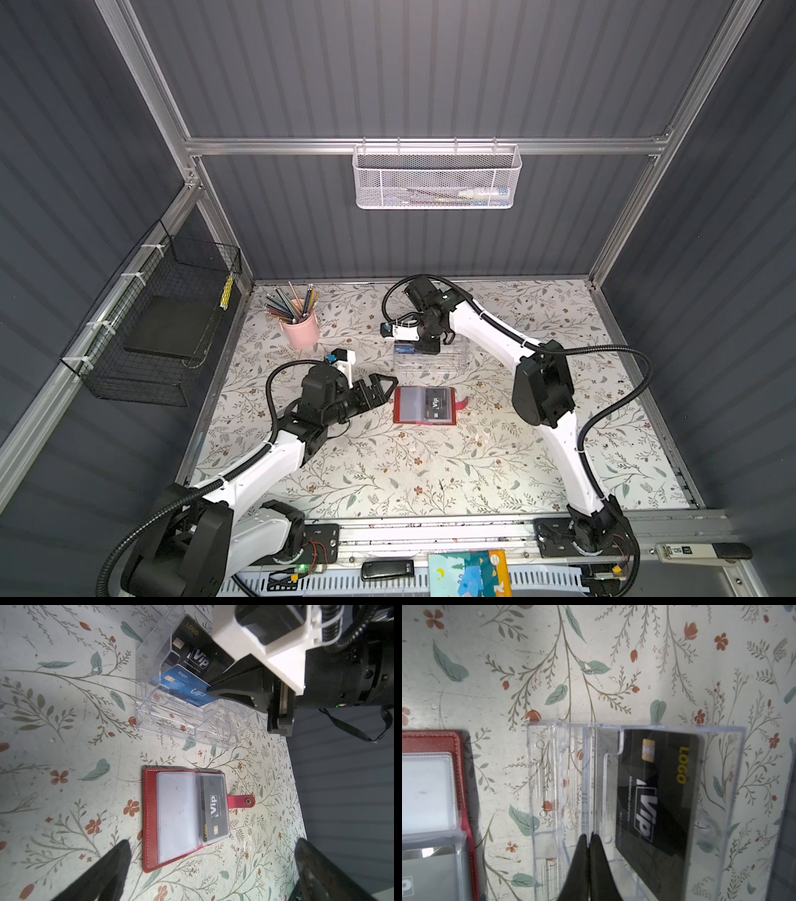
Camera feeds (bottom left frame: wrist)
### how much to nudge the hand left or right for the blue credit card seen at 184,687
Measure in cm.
left: 3.5

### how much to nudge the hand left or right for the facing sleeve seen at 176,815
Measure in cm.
left: 4.5

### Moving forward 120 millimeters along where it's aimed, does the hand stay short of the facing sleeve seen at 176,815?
nope

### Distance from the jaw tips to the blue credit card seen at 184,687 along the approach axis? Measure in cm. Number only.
16.6

